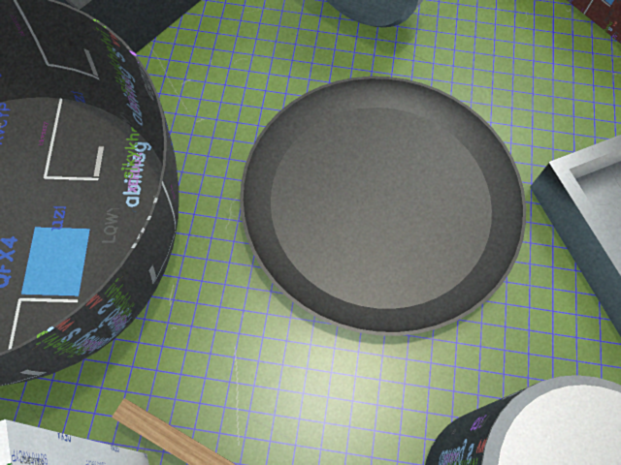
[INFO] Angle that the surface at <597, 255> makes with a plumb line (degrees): 0
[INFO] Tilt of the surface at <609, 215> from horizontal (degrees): 0
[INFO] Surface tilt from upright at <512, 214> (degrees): 59
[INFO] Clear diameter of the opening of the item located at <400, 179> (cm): 15.6
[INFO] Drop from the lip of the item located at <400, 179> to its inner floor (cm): 0.9
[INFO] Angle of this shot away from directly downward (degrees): 22
